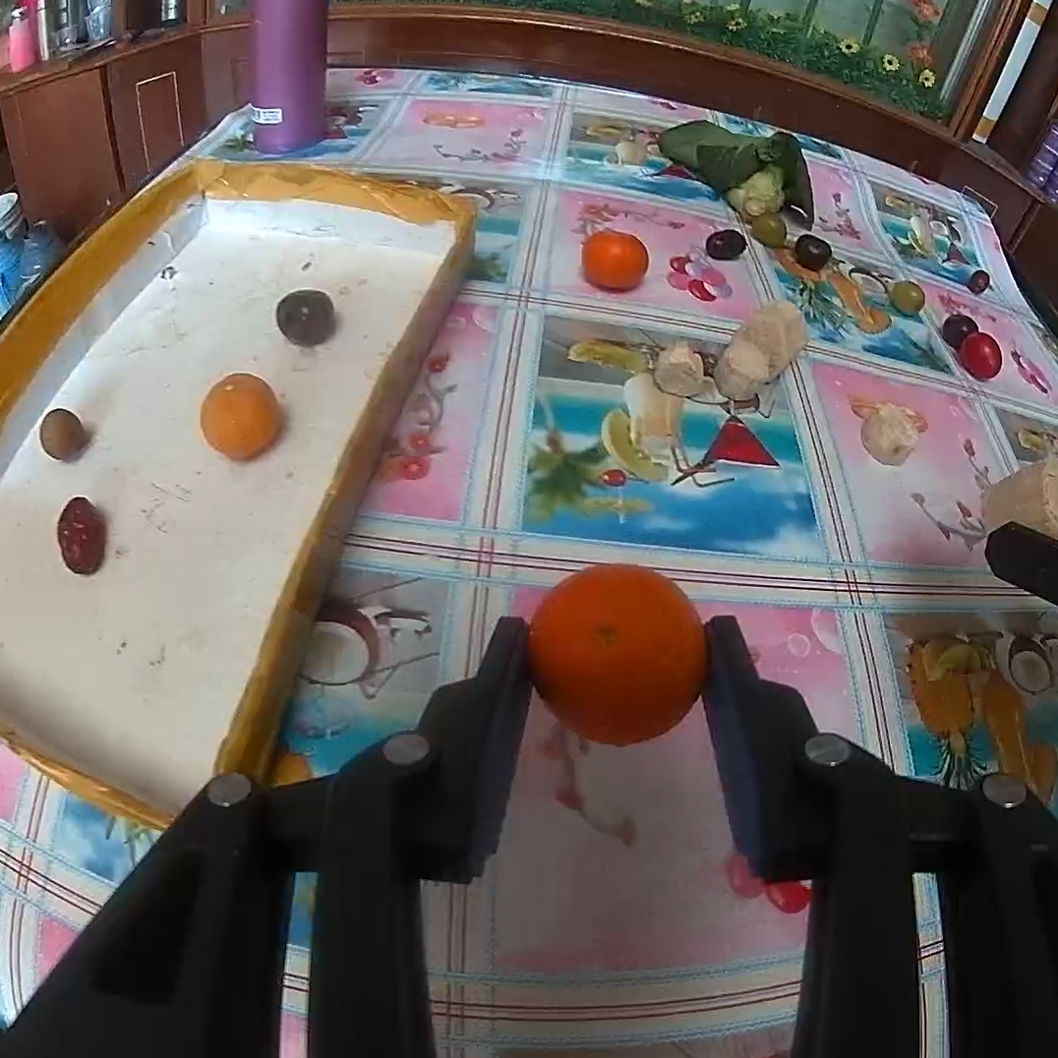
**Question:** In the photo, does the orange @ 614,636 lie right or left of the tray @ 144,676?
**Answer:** right

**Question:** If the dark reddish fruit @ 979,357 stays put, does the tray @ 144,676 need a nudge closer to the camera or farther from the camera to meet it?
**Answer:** farther

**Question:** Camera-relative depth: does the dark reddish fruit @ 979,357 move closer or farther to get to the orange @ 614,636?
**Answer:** closer

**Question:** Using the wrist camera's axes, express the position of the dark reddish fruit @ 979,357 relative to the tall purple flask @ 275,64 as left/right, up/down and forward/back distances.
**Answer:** right by 492 mm, down by 222 mm, forward by 32 mm

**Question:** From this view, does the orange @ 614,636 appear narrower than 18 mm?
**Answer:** no

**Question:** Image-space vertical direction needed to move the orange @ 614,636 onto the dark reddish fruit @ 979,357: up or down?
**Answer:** up

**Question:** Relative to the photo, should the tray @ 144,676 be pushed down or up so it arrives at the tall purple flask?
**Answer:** up

